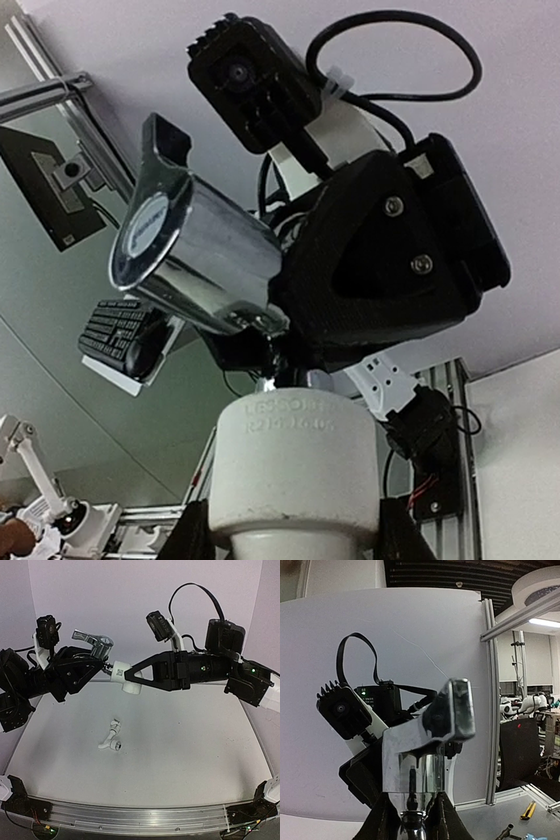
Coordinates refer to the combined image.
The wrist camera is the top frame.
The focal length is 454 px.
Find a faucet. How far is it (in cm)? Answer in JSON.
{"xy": [195, 257], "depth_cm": 8.6}
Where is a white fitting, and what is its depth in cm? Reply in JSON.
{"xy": [292, 467], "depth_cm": 8.2}
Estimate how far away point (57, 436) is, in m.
1.81
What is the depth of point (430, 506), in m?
0.54
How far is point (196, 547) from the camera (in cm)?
7.6
